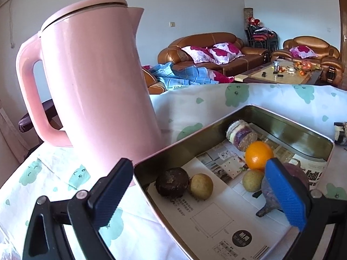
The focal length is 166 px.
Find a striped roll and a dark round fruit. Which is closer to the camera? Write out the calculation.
Striped roll: at (241, 135), depth ≈ 21.2 cm
Dark round fruit: at (172, 182), depth ≈ 16.2 cm
Compare the depths: 16.2 < 21.2
Closer: dark round fruit
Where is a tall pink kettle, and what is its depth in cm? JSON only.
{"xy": [94, 79], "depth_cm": 14.2}
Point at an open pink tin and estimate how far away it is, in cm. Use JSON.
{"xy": [295, 136], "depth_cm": 20.6}
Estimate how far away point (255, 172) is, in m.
0.165
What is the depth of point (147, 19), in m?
2.187
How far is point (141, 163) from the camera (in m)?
0.167
